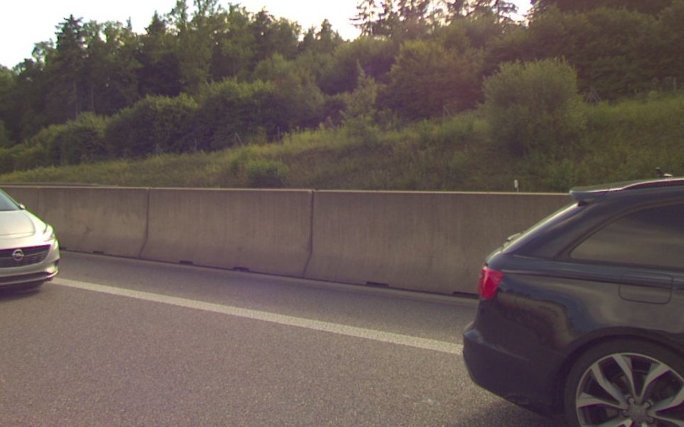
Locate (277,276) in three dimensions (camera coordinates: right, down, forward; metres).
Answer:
(-0.91, 0.84, 9.76)

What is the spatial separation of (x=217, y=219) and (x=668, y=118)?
24.6 m

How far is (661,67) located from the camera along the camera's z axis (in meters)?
36.7

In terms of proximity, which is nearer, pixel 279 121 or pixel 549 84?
pixel 549 84

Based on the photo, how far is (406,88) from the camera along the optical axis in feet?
143

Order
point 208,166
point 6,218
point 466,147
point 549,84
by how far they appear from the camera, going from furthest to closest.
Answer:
point 208,166
point 466,147
point 549,84
point 6,218

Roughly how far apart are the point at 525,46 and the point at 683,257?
1523 inches

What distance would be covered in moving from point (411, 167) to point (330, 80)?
3635cm

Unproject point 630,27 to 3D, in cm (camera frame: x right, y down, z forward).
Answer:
(1551, -982, 3932)

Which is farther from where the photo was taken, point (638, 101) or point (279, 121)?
point (279, 121)

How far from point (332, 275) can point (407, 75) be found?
119 feet

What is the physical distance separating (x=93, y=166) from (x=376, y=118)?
24838 millimetres

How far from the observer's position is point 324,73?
224 ft

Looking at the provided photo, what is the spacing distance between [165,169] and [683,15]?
1190 inches

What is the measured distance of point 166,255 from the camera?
36.6ft

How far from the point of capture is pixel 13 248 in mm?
8164

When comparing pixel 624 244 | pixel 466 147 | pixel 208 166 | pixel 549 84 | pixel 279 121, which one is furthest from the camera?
pixel 279 121

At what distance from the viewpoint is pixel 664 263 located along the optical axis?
344 cm

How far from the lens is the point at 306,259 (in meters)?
9.64

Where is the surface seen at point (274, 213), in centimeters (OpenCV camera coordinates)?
(-97, 0, 998)

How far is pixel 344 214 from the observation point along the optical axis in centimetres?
930

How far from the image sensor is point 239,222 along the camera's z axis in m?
10.4
